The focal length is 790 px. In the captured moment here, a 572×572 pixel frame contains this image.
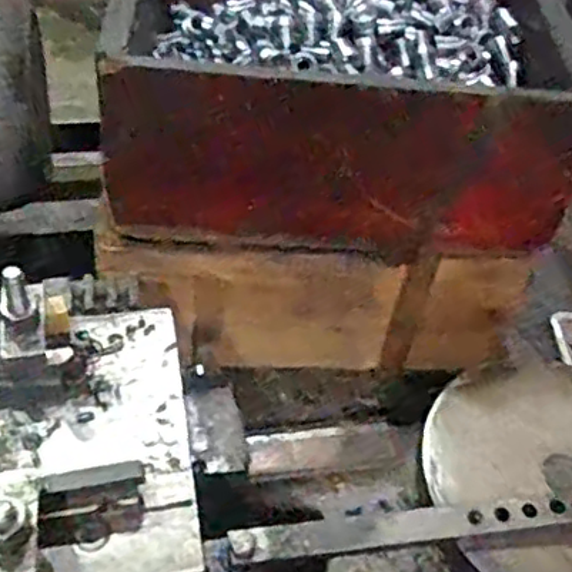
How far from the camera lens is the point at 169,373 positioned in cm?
50.2

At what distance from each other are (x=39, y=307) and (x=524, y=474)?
0.330 m

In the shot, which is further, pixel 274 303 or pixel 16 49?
pixel 274 303

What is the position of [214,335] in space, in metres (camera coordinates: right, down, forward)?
(-0.062, 0.043, 0.698)

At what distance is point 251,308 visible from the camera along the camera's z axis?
67.7cm

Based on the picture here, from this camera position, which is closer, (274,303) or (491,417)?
(491,417)

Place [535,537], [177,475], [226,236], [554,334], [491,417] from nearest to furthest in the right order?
1. [177,475]
2. [535,537]
3. [491,417]
4. [226,236]
5. [554,334]

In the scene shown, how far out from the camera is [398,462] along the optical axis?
1.855 ft

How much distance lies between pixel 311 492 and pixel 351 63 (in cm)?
31.9

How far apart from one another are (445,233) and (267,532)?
26.4 centimetres

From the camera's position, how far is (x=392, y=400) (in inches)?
28.86

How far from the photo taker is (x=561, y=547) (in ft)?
1.679

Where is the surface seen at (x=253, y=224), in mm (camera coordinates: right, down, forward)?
(-26, -48, 619)

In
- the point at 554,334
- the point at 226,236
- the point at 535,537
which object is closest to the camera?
the point at 535,537

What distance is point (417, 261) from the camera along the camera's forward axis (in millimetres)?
639

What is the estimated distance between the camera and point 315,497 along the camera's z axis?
1.833 feet

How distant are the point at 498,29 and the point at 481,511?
1.264 feet

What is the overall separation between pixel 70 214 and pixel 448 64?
0.464 metres

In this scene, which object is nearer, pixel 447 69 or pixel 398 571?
pixel 398 571

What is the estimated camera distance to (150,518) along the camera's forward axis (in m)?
0.441

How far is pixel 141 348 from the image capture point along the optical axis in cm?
51.1

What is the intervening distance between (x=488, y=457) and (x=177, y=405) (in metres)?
0.213

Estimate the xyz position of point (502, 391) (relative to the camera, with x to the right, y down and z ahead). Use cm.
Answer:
(15.6, 7.5, 58.3)
